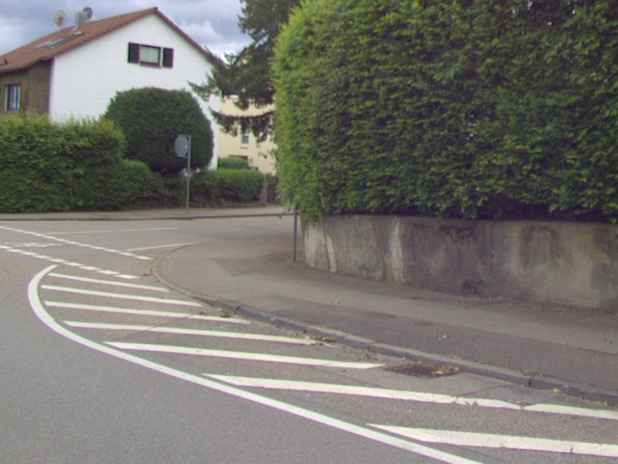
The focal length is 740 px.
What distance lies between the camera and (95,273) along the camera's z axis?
46.5ft

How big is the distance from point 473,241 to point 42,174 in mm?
22059

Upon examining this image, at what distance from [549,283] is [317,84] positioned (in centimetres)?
498

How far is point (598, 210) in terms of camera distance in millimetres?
8568

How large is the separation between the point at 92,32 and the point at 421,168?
32.9 meters

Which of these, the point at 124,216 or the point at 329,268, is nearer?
the point at 329,268

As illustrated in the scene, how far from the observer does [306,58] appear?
12217 millimetres

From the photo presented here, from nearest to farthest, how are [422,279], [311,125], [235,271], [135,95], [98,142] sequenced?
[422,279] < [311,125] < [235,271] < [98,142] < [135,95]

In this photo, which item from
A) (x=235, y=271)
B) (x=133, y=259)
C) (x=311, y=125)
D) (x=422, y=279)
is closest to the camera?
(x=422, y=279)

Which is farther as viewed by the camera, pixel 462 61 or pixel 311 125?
pixel 311 125

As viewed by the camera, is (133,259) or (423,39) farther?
(133,259)

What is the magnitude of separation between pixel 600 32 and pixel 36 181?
81.3 ft

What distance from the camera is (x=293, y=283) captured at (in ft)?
39.2

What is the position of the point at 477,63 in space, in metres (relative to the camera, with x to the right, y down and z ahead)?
(2.10, -2.04, 8.97)

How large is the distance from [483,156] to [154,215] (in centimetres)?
2400

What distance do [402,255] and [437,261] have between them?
74 cm

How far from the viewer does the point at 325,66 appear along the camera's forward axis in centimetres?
1179

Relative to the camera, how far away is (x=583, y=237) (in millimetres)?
8539

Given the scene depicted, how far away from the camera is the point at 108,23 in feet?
133

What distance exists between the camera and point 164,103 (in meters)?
32.6

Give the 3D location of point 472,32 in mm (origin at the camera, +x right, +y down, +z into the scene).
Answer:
(2040, -2417, 8972)

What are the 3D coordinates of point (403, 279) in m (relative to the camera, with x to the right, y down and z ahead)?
(1.40, 0.67, 10.89)

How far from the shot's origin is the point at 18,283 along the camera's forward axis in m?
12.3
